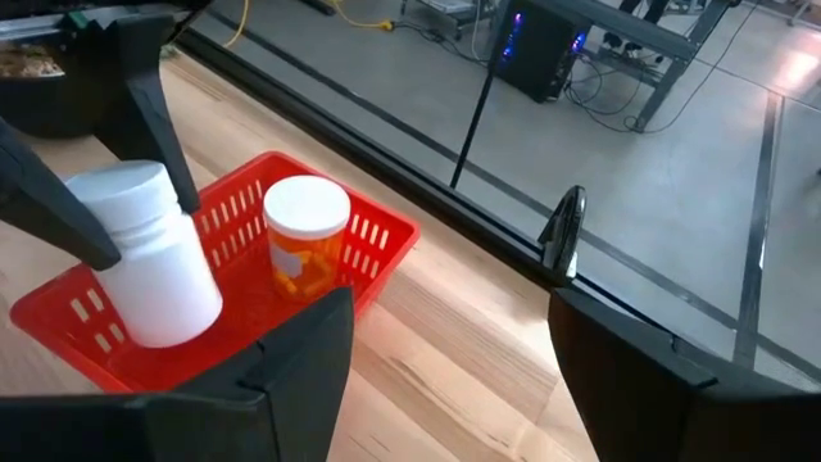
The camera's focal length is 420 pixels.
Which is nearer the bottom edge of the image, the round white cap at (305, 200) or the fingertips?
the fingertips
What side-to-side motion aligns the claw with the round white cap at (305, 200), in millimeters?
left 71 millimeters
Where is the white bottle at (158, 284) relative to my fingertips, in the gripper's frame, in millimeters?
left 112 millimeters, then down 21 millimeters, then forward 47 millimeters
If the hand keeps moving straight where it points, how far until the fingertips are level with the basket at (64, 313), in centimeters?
~5.5 centimeters
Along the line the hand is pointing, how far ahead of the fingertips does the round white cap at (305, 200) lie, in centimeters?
~11.6 centimeters
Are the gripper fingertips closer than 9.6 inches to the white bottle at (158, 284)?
yes
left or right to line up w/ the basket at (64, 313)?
left
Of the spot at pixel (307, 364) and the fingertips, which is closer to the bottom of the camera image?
the spot at pixel (307, 364)
